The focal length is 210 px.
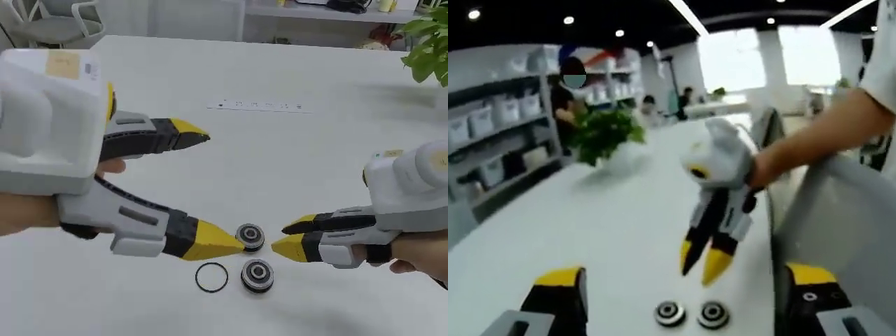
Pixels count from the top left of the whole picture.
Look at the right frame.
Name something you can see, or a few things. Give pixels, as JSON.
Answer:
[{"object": "mesh chair", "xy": [870, 226]}]

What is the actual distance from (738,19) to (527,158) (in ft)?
16.518

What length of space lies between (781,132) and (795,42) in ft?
15.068

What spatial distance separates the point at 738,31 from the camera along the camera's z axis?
413.2cm

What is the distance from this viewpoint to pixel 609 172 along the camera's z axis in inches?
37.70

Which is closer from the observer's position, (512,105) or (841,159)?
(841,159)

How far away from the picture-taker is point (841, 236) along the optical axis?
190mm

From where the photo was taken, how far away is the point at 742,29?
4.082 meters

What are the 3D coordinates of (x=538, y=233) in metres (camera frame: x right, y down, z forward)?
(-0.426, 0.203, 0.546)

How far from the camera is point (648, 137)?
1.583 m

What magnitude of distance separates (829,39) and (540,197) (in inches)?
237.25

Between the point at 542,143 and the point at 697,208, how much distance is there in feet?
9.733

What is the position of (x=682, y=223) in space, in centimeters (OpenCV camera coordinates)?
(2.3, 12.8, 46.7)

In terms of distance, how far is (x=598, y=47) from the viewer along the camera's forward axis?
3.548 m

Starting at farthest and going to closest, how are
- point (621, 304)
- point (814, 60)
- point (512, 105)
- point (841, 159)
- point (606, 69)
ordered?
point (814, 60) → point (606, 69) → point (512, 105) → point (621, 304) → point (841, 159)

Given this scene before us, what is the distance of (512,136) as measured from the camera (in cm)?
211.9

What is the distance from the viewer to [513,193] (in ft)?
6.849

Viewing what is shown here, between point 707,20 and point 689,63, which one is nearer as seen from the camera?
point 707,20
